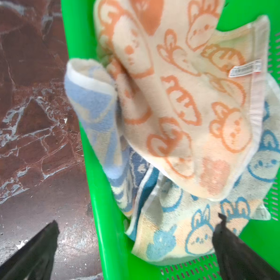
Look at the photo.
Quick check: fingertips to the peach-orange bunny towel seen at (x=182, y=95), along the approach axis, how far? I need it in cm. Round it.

11

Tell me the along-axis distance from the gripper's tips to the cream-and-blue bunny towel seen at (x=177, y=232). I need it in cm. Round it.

7

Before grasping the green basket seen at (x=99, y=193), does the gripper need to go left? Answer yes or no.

Yes.

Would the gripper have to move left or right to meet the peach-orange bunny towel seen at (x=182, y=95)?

right

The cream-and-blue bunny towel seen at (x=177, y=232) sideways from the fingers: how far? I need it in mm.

right: 58

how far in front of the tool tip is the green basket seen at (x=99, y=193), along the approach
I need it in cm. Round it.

4

